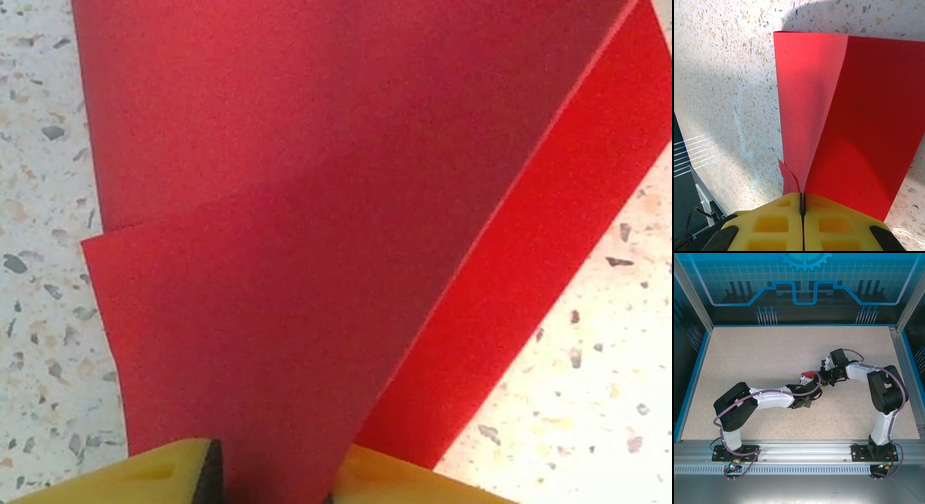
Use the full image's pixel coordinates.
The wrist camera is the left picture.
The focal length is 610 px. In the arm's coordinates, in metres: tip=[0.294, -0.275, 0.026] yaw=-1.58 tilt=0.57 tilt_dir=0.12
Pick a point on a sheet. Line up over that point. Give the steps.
Sheet: pixel (348, 108)
Going straight down, the gripper lands at: (262, 470)
Gap right in the image ≈ 0.014 m
Gap up in the image ≈ 0.056 m
Image right, in the arm's axes = (cos(yaw), sin(yaw)) = (cos(-1.58), sin(-1.58)) = (-0.009, -1.000)
Image up, in the arm's axes = (-sin(yaw), cos(yaw)) = (1.000, -0.009)
Move = gap right × image right + gap up × image up = 0.014 × (-0.009, -1.000) + 0.056 × (1.000, -0.009) = (0.056, -0.015) m
Goal = tip + move = (0.294, -0.275) + (0.056, -0.015) = (0.350, -0.290) m
Distance to move = √(0.056² + (-0.015)²) = 0.058 m
Already lined up (within 0.02 m)? 0.058 ≥ 0.02, so no
